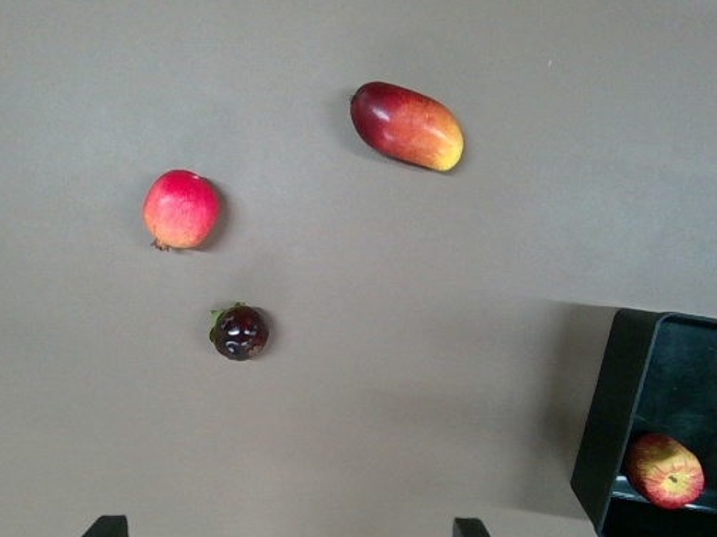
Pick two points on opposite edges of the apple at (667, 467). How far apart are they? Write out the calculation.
Actual span ≈ 6.7 cm
Opposite edges: (641, 494), (686, 449)
Apparent span = √((686 - 641)² + (494 - 449)²) = 64 px
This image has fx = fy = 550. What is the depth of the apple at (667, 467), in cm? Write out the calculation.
Distance = focal length × actual span / apparent span = 550 × 6.7 / 64 = 57.6 cm
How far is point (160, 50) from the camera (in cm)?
58.1
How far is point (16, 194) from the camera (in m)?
0.621
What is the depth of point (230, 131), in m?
0.593
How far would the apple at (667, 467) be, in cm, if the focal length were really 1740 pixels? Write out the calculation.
Distance = focal length × actual span / apparent span = 1740 × 6.7 / 64 = 182.2 cm
